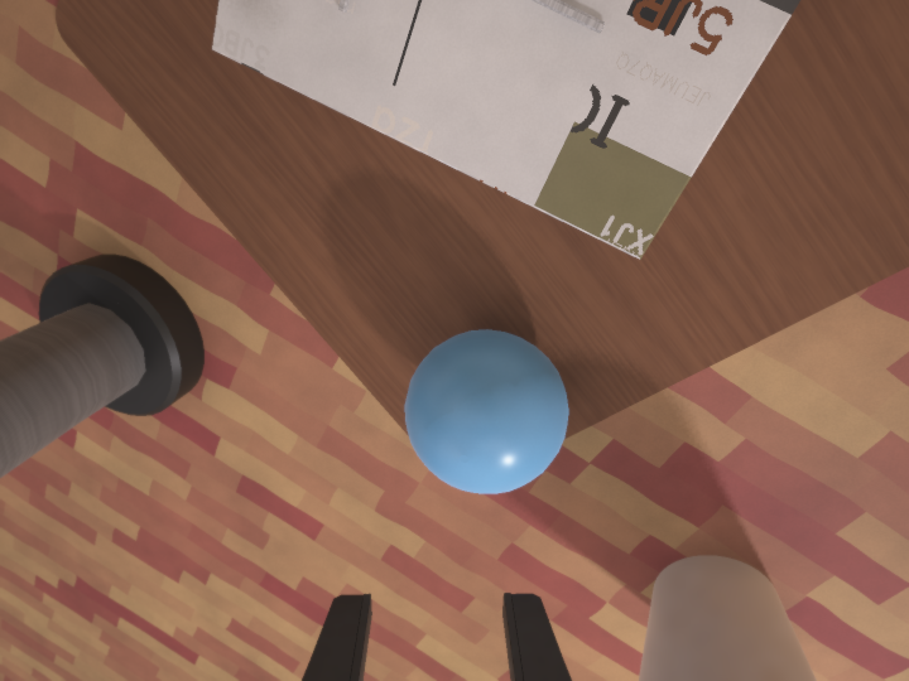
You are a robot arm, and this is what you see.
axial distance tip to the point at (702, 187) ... 10.8 cm
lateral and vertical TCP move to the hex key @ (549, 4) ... 3.4 cm to the right and 13.8 cm up
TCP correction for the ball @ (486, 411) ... 1.7 cm to the right and 1.0 cm up
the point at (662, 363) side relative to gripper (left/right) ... right
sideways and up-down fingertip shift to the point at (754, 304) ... 12.2 cm to the right and 4.0 cm up
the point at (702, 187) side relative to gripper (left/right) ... right
